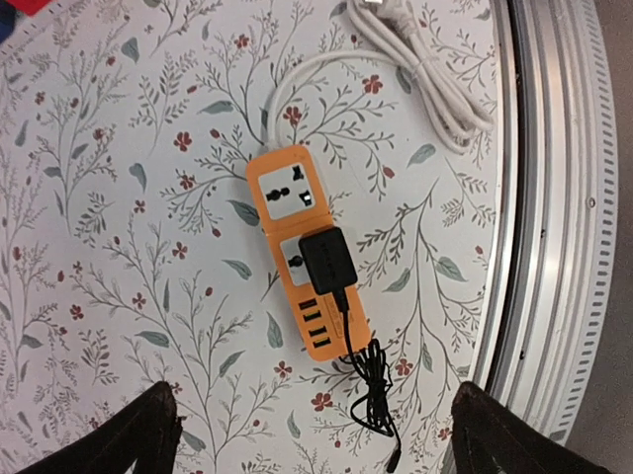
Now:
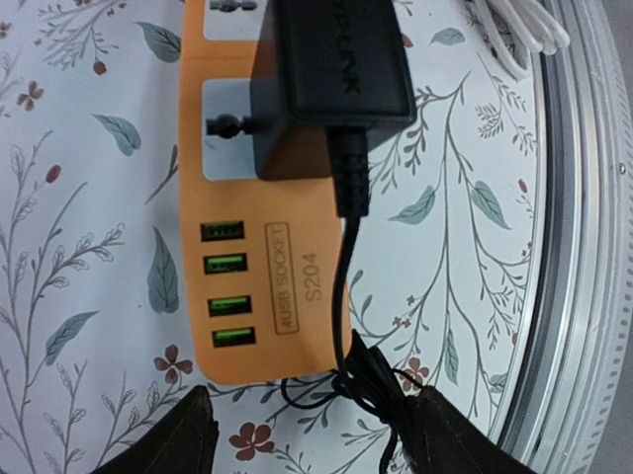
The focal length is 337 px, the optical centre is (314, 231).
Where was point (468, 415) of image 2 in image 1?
[443, 389]
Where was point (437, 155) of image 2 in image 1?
[411, 248]
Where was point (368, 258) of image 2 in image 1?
[372, 312]
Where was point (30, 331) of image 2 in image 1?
[210, 363]
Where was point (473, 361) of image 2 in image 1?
[442, 359]
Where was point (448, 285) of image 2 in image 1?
[421, 320]
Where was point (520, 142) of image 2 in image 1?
[479, 218]
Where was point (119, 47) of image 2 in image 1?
[223, 218]
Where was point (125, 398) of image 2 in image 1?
[261, 386]
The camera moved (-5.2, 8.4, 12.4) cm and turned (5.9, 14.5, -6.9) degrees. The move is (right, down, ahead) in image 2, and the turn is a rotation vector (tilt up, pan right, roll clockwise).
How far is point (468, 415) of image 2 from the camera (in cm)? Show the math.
Match in image 1: (443, 389)
Lens distortion: too large to triangulate
Estimated depth ~ 14.8 cm
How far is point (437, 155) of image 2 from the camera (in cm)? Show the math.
Match in image 1: (411, 248)
Lens distortion: too large to triangulate
Estimated depth ~ 15.2 cm
